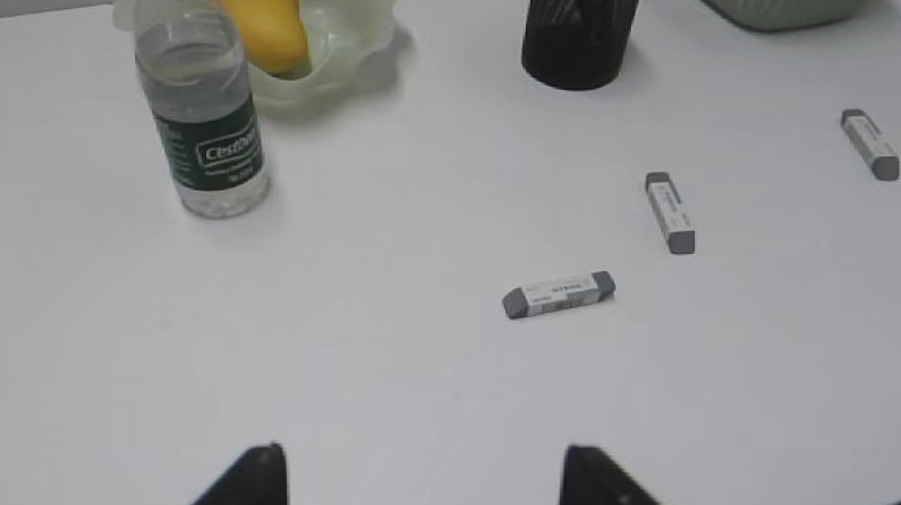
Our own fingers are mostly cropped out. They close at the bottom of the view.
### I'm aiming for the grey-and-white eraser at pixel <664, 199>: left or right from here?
right

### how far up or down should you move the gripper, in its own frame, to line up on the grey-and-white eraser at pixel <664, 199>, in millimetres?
down by 44 millimeters

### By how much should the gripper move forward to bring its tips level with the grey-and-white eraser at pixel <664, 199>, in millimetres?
about 379 millimeters

